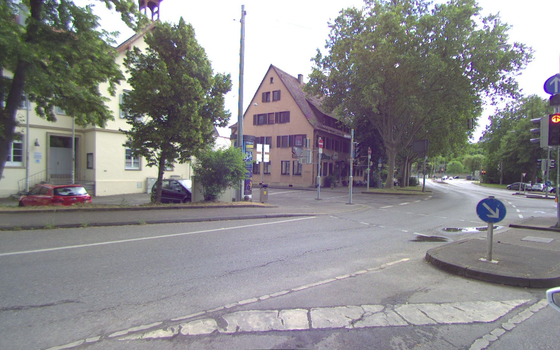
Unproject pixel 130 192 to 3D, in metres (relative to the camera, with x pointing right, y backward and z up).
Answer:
(-11.40, -21.64, -1.11)

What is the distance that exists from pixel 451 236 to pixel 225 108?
892cm

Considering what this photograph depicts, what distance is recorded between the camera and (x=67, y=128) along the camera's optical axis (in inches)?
829

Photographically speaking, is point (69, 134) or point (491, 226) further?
point (69, 134)

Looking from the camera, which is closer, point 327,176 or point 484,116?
point 327,176

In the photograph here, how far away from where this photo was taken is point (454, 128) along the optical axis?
32.3 m

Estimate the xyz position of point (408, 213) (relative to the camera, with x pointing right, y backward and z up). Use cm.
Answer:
(525, -1192, -143)

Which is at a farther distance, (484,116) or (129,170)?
(484,116)

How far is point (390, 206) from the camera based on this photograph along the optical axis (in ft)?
47.1

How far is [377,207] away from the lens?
13802 mm

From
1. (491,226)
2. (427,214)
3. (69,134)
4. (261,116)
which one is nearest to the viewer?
(491,226)

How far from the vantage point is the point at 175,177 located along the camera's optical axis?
24.8m

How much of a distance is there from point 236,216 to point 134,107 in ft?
16.7

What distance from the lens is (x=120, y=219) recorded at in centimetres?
790

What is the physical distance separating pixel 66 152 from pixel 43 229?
1855 cm

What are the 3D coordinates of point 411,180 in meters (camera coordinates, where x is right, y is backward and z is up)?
(21.90, -48.76, -0.54)

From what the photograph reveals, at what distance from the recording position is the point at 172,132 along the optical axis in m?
10.7

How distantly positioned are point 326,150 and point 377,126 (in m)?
6.60

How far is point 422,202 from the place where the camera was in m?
17.4

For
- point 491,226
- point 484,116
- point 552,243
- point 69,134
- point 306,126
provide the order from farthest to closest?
point 484,116
point 306,126
point 69,134
point 491,226
point 552,243

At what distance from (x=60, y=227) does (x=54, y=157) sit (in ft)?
60.2

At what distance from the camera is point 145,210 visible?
938cm

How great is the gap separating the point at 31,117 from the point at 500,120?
88638 mm
